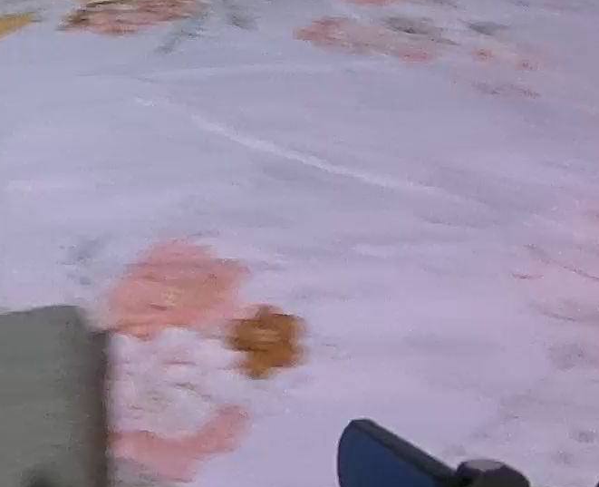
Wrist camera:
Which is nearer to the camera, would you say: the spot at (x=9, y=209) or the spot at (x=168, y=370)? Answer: spot at (x=168, y=370)
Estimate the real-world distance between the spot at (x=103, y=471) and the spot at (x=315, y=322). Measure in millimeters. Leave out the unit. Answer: 96
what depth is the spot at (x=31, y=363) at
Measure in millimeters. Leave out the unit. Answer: 233
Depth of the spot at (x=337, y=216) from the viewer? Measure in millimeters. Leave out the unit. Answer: 306
